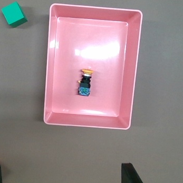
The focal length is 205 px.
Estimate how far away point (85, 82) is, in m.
0.620
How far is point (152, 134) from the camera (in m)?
0.675
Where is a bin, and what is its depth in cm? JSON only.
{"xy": [48, 70], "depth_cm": 56.7}
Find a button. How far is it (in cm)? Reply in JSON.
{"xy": [86, 81], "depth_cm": 62.0}
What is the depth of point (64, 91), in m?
0.654
